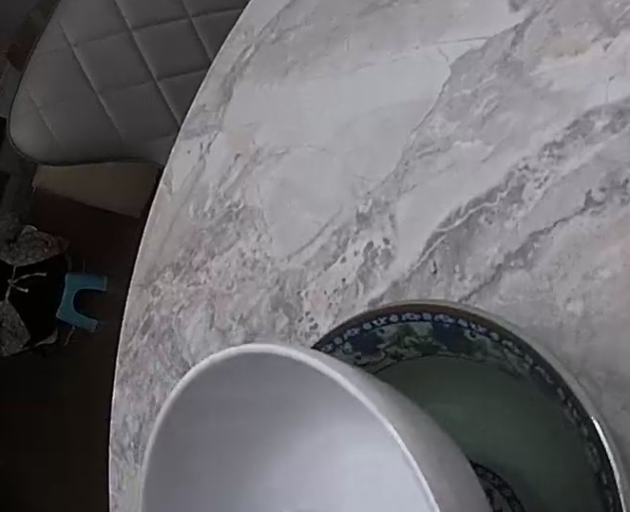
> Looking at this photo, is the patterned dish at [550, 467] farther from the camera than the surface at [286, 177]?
No.
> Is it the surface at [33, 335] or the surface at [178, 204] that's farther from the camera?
The surface at [33, 335].
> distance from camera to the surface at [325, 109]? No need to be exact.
342 mm.
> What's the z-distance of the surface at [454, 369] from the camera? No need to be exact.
172 mm.
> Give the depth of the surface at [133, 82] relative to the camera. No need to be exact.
870 mm.
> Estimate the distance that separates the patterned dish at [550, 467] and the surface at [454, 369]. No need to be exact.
42 mm.
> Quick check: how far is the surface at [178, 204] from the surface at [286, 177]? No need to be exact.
140 mm.
